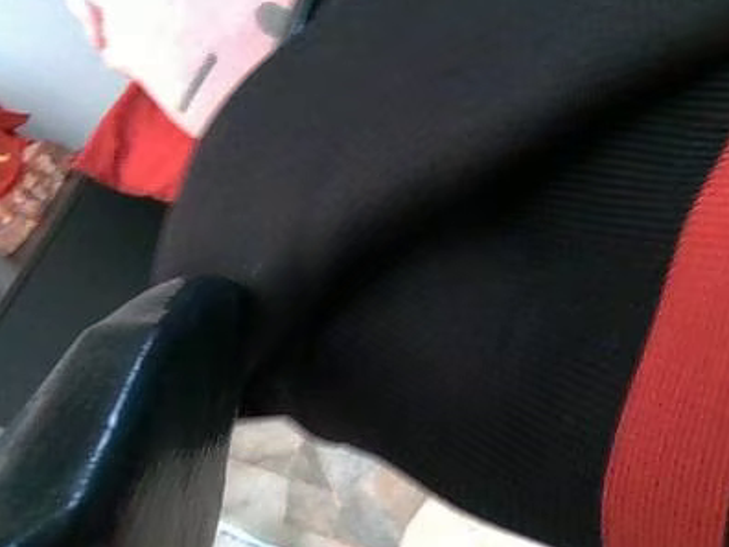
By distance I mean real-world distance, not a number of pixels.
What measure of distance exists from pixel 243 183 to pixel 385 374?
3.4 centimetres

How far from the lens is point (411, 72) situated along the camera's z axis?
9.4 cm

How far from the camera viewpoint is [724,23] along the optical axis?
72mm

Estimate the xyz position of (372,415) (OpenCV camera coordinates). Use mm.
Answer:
(1, 19, 98)

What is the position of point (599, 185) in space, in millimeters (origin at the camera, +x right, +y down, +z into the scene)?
(26, -10, 82)

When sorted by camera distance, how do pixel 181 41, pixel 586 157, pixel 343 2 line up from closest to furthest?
pixel 586 157
pixel 343 2
pixel 181 41

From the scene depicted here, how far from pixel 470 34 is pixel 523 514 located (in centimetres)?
5.8

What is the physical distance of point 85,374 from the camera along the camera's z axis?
0.070m

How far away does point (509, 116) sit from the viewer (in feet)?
0.275

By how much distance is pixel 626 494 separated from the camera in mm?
70

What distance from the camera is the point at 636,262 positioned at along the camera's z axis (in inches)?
2.99

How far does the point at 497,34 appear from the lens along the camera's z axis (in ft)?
0.291

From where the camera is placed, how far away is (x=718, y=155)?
2.84 inches

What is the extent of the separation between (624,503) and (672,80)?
4.4cm

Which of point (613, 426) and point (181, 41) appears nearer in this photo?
point (613, 426)

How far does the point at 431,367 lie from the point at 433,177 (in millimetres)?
23

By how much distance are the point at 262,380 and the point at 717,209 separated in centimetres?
6.3

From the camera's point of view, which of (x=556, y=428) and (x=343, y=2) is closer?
(x=556, y=428)

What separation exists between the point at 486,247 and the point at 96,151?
95.3 cm

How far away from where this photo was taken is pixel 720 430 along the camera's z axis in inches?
2.52

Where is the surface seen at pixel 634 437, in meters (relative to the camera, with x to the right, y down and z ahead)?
(0.026, 0.016, 0.069)

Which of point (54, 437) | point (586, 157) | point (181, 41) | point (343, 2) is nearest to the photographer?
point (54, 437)

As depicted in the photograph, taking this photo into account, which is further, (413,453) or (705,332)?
(413,453)
